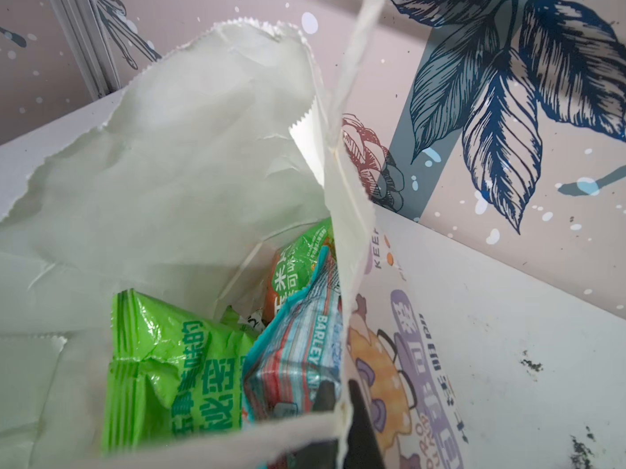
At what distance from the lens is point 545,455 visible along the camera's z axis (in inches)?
11.77

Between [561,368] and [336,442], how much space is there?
43.6 cm

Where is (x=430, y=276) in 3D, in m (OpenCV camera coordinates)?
(0.169, 0.056, 0.416)

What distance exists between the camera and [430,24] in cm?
32.3

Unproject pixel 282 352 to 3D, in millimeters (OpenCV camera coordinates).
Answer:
(-12, 47, 130)

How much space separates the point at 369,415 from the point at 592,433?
417 millimetres

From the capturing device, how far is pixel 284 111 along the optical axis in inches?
5.15

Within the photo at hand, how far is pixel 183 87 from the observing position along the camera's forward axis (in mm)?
114

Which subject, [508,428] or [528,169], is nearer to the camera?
[508,428]

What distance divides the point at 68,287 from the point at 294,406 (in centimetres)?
11.7

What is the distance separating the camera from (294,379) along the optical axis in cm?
12.3

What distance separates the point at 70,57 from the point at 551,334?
2.865ft

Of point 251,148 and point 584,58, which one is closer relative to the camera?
point 251,148

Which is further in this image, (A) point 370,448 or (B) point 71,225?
(B) point 71,225

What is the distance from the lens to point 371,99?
407 millimetres

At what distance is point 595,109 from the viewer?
0.976 ft

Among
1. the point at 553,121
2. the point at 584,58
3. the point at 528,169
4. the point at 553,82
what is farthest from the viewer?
the point at 528,169

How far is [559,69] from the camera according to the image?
11.48 inches

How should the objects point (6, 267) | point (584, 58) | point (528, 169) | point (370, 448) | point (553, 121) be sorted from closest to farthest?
point (370, 448), point (6, 267), point (584, 58), point (553, 121), point (528, 169)

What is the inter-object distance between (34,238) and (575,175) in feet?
1.628

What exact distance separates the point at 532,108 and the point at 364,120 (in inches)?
8.28

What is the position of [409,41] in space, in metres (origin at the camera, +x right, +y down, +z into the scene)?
(0.117, -0.218, 0.342)

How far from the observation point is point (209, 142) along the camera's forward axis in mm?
138
